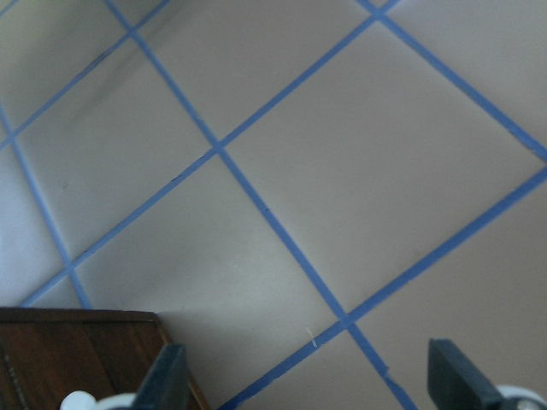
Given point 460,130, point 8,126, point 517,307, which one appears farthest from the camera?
point 8,126

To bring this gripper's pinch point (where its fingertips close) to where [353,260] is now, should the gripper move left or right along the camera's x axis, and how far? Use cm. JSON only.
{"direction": "right", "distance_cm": 6.3}

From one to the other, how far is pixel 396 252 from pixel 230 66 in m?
0.302

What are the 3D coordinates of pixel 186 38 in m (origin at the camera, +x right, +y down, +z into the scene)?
(-0.122, -0.221, 0.528)

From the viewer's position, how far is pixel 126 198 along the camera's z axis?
0.488 m

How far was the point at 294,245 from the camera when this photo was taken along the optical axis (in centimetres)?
41.0

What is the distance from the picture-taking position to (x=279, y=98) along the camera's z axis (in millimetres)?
462

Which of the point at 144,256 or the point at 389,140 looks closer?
the point at 389,140

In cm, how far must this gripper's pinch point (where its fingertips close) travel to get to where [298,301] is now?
23.7

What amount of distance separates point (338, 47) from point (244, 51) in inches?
4.67

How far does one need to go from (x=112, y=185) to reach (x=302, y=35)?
300 millimetres

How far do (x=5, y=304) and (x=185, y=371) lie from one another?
0.481 m

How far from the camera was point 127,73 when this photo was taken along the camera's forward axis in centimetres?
54.3

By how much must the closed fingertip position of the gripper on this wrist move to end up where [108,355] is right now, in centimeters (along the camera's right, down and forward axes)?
(-14.9, 6.4, 16.0)

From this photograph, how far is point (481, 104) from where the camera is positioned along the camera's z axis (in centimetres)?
39.2

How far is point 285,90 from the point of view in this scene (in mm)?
462

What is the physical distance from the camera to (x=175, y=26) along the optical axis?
54.0 cm

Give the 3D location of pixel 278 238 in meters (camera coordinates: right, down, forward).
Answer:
(0.000, 0.038, 0.417)

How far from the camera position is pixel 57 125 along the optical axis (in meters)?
0.557

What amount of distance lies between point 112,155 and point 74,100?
121 millimetres

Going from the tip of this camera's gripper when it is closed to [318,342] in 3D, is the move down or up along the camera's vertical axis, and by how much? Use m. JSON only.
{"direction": "down", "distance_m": 0.073}

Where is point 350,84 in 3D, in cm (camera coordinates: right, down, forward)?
(8.1, -13.2, 43.9)

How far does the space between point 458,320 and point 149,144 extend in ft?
1.302

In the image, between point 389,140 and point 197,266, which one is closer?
point 389,140

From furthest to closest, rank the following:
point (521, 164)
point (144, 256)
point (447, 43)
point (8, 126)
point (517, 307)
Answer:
1. point (8, 126)
2. point (144, 256)
3. point (447, 43)
4. point (521, 164)
5. point (517, 307)

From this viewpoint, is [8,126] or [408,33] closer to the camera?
[408,33]

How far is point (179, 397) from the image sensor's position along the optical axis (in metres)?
0.133
